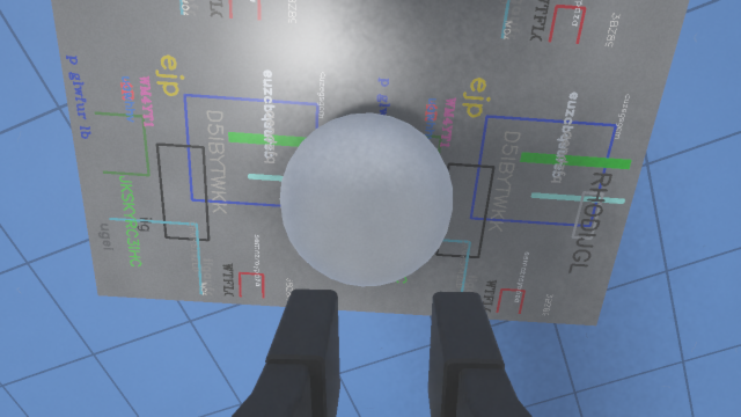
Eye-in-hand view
<question>Is the closest approach of the TCP's axis to the book seen at (278, 71) within 1 inch? Reply YES or NO.</question>
<answer>NO</answer>
<question>Please state the horizontal and vertical adjustment that aligns the gripper's axis with the ball seen at (366, 199).</question>
<answer>Relative to where the gripper currently aims, the ball seen at (366, 199) lies 0.2 inches left and 0.7 inches up.</answer>
<question>Is the spot at pixel (120, 355) sitting left or right of the fingertips?</question>
<answer>To grasp the spot at pixel (120, 355), the jaws have to slide left.</answer>
<question>For the fingertips, which is closer: the spot at pixel (683, 140) or the spot at pixel (467, 143)?</question>
<answer>Between the spot at pixel (467, 143) and the spot at pixel (683, 140), the end-of-arm tool is nearest to the spot at pixel (467, 143).</answer>
<question>Moving forward 2.9 inches along where it's aimed, does the hand stay short of the ball seen at (366, 199)? Reply YES or NO.</question>
<answer>NO</answer>
<question>What forward distance along the approach axis separates the fingertips from the book seen at (278, 71)?</question>
<answer>Counting only the direction the gripper points, the book seen at (278, 71) is ahead of the jaw tips by 3.6 inches.</answer>
